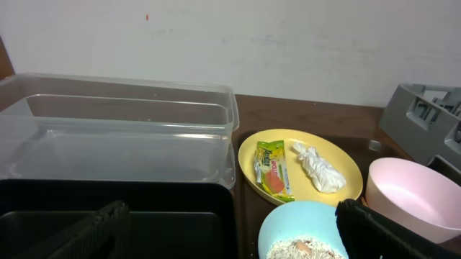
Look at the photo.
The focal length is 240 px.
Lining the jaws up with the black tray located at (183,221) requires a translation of 57 mm left and 145 mm down.
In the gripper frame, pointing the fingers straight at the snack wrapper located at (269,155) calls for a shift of 61 mm right and 132 mm down.
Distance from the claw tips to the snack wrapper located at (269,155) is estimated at 290 mm.
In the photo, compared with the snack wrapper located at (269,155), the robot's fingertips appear lower.
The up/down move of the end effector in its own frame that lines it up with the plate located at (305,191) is 150 mm down.
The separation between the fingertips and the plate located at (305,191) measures 260 mm.
